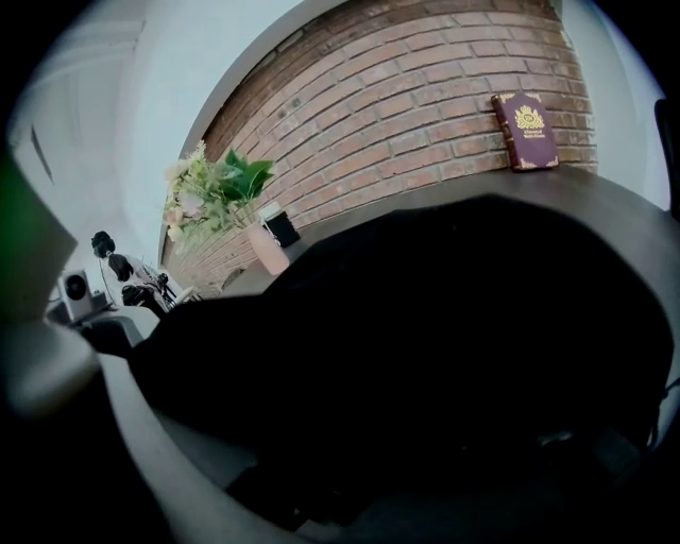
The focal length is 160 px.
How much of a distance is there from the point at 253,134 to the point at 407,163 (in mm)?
621

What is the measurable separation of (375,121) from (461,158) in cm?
28.6

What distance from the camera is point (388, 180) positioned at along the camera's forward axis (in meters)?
0.487

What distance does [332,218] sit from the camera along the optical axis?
61.8 centimetres

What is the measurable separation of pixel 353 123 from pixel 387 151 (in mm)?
142

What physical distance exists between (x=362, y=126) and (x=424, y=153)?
0.209 m

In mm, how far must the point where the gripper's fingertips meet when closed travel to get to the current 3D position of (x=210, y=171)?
358

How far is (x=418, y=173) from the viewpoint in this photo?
0.443m

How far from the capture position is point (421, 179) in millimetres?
449

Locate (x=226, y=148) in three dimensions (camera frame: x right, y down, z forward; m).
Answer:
(-0.556, -0.571, 0.567)

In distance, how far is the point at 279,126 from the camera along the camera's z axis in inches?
18.35

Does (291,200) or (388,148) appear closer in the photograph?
(388,148)

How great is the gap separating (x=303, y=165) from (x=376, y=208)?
0.337 meters

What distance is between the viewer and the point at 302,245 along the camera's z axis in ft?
1.574

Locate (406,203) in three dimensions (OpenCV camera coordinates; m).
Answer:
(0.171, -0.168, 0.394)

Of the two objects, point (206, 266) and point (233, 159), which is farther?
point (206, 266)

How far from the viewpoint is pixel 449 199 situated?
11.80 inches

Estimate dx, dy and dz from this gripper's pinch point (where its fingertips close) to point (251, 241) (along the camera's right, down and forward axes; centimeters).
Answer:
(-20.7, -11.1, 23.8)

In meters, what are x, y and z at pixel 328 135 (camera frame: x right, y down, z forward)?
(-0.045, -0.443, 0.451)

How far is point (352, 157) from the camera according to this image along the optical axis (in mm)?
479

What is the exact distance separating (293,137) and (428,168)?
48.3cm

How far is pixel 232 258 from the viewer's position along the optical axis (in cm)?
111.1

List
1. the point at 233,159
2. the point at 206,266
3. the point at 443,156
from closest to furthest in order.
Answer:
the point at 233,159 → the point at 443,156 → the point at 206,266

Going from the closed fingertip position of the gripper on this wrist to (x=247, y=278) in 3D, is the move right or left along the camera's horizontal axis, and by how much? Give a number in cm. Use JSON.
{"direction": "left", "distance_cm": 29.9}

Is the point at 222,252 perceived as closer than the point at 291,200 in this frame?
No

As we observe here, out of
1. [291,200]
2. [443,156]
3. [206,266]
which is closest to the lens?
[443,156]
